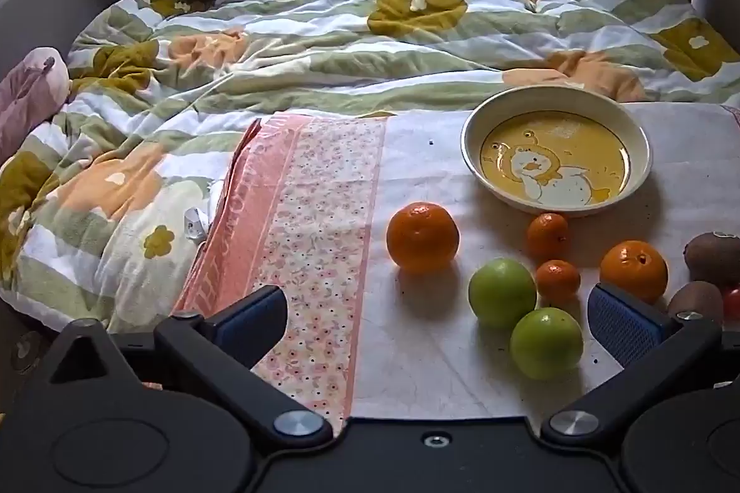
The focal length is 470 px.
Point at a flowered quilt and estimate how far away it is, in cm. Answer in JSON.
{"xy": [79, 227], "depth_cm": 69.2}
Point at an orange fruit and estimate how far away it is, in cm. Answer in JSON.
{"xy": [421, 238], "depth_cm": 38.1}
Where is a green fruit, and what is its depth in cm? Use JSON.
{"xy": [501, 289], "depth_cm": 34.1}
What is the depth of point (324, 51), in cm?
107.7
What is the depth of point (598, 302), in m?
0.138
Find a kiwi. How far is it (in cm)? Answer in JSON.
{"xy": [717, 258], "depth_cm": 34.7}
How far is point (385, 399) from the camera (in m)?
0.327
